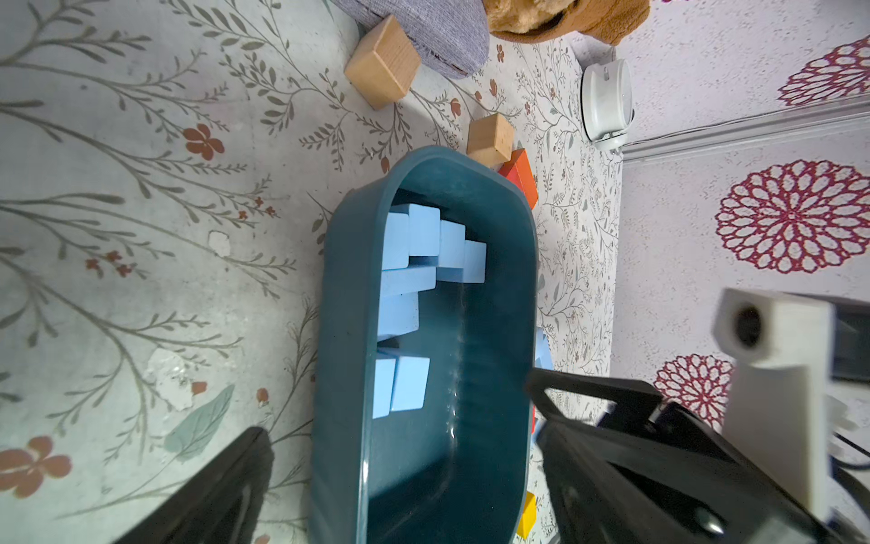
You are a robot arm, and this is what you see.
the cube at (385, 61) left-right relation to gripper:
Left
fingertips to the small blue block at (397, 220):
4.1 in
the dark teal tray at (418, 477) vertical displacement from fingertip boresight, wrist camera:
Down by 5.7 in
fingertip plane to the cube at (385, 61):
5.5 in
axial distance tip to the dark teal tray at (418, 477):
3.0 in
